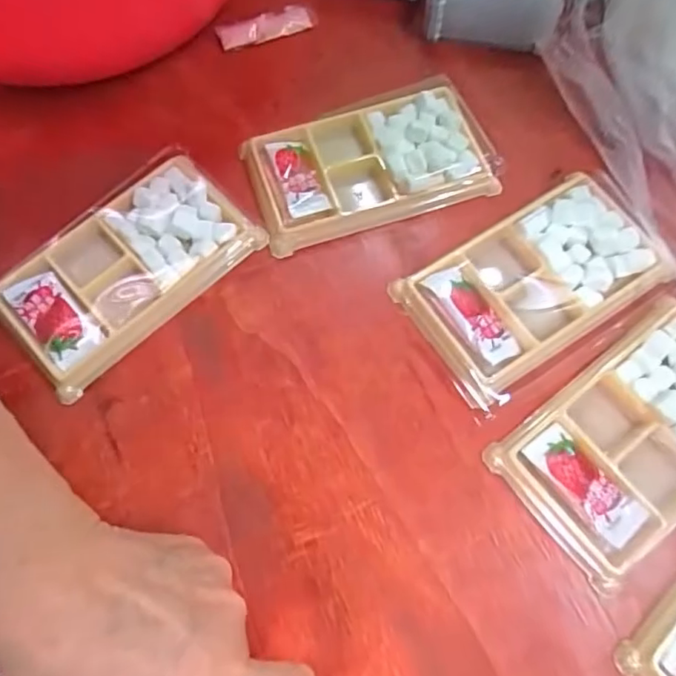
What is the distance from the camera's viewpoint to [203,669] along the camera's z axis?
0.629 feet

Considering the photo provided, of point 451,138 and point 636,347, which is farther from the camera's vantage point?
point 451,138

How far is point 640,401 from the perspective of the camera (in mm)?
276

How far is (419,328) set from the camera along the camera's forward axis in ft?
0.95

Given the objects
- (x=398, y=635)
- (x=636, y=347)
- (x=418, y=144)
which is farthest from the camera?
(x=418, y=144)

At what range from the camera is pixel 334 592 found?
0.26 meters

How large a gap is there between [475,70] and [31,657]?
36.4 cm

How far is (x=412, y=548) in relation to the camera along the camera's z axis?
26.4 centimetres

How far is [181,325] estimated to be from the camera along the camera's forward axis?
11.85 inches

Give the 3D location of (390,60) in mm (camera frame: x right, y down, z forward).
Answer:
(33, -174, 350)

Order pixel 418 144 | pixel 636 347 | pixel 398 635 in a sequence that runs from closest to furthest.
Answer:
pixel 398 635 < pixel 636 347 < pixel 418 144

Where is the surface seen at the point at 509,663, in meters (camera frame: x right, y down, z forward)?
(0.074, 0.141, 0.250)

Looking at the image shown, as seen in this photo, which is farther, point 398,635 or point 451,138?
point 451,138

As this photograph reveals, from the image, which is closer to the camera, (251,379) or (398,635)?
(398,635)

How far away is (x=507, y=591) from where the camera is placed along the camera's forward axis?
0.26m

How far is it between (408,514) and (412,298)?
4.19 inches

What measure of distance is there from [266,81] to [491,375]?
8.77 inches

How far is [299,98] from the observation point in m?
0.34

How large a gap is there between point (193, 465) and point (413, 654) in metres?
0.13

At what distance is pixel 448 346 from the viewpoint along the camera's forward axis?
287 mm

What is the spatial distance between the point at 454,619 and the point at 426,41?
0.33 metres

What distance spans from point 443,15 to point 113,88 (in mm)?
209

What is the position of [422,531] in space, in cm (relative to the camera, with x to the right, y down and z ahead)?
(3.9, 9.0, 26.6)
